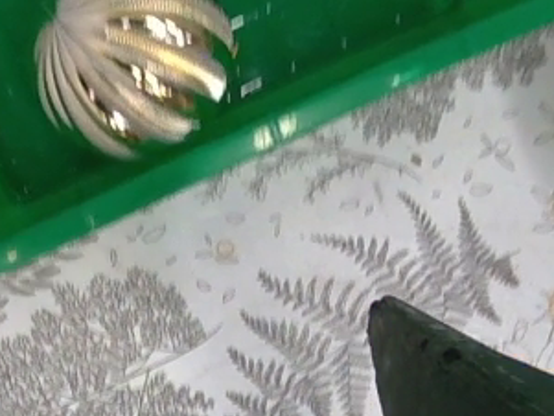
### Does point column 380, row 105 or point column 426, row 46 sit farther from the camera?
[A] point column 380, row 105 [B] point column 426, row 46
[A] point column 380, row 105

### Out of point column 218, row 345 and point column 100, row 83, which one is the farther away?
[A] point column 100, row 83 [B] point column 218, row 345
[B] point column 218, row 345

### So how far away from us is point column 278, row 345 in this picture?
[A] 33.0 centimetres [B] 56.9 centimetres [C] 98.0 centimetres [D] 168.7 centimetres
[A] 33.0 centimetres

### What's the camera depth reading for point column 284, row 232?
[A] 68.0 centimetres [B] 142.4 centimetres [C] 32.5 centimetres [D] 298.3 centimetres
[C] 32.5 centimetres

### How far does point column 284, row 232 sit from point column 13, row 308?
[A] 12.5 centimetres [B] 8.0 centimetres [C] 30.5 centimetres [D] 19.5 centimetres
[A] 12.5 centimetres

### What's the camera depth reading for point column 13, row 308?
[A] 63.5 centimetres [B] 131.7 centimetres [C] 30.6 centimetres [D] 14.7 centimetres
[C] 30.6 centimetres

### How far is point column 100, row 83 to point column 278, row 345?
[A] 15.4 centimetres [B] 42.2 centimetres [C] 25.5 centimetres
[A] 15.4 centimetres

